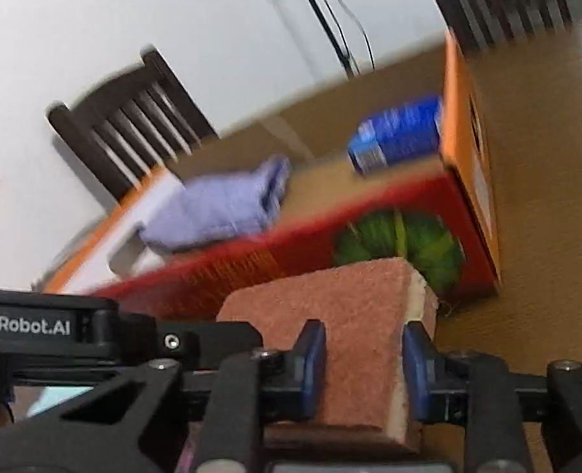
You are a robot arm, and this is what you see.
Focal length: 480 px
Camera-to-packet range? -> 338 mm
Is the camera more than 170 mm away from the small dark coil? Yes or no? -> I'd need a view that shows the small dark coil, and this one doesn't.
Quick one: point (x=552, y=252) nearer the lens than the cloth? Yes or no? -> Yes
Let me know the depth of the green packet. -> No green packet in view, so I can't say.
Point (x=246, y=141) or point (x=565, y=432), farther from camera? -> Point (x=246, y=141)
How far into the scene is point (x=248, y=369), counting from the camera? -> 95 mm
